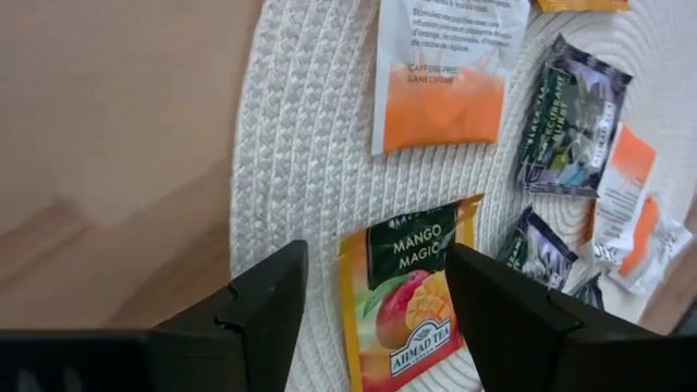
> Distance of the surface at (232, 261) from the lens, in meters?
The camera is 0.101 m from the surface at (232, 261).
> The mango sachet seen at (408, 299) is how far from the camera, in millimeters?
About 142 mm.
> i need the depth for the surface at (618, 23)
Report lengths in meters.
Estimated at 0.179 m.
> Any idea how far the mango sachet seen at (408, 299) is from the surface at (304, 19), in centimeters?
approx 10.7 cm
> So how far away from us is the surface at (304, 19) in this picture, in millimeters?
Roughly 94 mm from the viewpoint.
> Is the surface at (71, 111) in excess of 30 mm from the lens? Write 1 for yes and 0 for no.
1
